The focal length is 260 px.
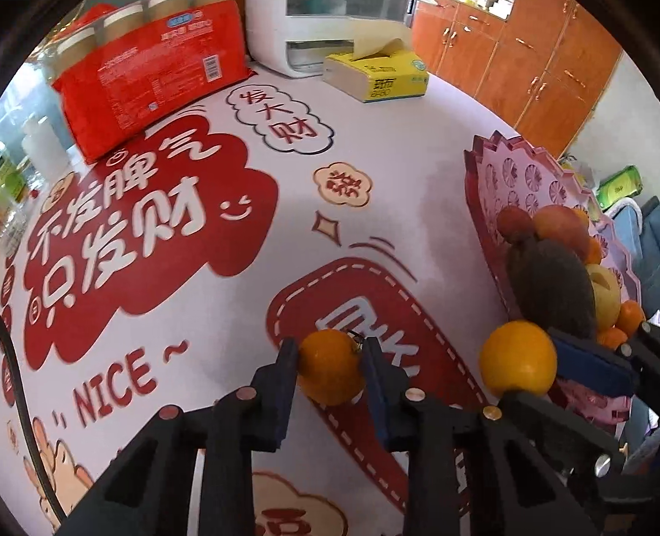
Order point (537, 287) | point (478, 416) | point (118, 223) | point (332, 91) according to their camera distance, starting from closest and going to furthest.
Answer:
point (478, 416) < point (537, 287) < point (118, 223) < point (332, 91)

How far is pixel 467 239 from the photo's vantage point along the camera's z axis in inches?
8.00

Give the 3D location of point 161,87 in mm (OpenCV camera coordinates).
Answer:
(-220, -243, 225)

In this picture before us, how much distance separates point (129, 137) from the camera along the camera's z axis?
24.0cm

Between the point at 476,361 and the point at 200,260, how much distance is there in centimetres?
21.0

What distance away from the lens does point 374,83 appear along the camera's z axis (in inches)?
10.70

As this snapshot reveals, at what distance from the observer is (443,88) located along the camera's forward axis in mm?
386

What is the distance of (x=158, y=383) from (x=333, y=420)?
0.372ft

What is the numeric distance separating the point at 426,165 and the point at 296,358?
233mm

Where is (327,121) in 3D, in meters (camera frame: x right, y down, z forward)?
(-0.003, -0.170, 0.267)

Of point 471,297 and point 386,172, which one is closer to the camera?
point 471,297

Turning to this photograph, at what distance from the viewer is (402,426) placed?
0.214ft

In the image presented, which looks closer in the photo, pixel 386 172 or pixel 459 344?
pixel 459 344

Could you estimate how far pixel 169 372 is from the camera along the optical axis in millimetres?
133

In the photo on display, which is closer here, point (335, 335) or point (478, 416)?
point (478, 416)

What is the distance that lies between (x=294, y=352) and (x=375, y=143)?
0.762ft

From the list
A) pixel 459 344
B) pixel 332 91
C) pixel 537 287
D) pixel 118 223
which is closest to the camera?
pixel 537 287

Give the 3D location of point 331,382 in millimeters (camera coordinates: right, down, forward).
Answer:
(1, 53, 113)

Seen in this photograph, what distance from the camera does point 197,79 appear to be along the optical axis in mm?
259

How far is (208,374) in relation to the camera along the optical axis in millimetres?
137

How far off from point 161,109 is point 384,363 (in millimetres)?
390

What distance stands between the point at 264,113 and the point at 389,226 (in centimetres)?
21.1

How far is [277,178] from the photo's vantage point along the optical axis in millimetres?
215
